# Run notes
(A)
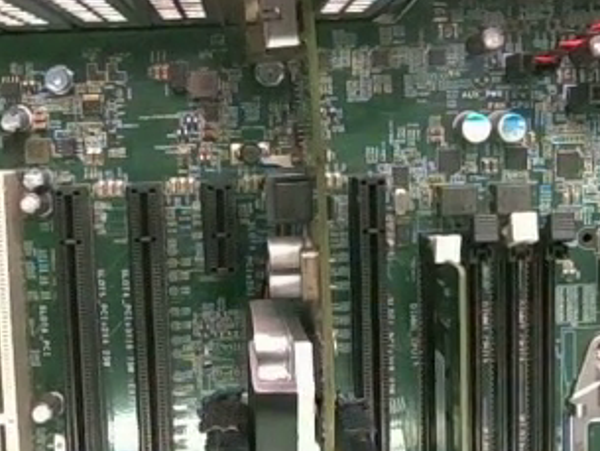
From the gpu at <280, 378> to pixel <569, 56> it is 135 millimeters.
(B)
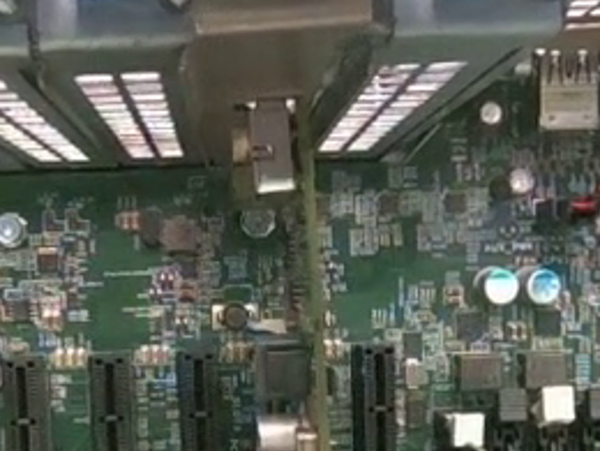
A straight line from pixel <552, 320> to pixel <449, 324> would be 25 millimeters long.
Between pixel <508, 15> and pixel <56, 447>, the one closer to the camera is pixel <508, 15>.
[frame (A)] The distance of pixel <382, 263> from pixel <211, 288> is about 48 millimeters.
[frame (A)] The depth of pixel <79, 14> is 181 millimeters.
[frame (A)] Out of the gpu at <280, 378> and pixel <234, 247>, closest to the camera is the gpu at <280, 378>.
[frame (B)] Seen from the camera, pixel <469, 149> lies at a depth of 221 millimeters.
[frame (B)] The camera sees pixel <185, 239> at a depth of 214 millimeters.
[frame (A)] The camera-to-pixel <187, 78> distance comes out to 212 millimeters.
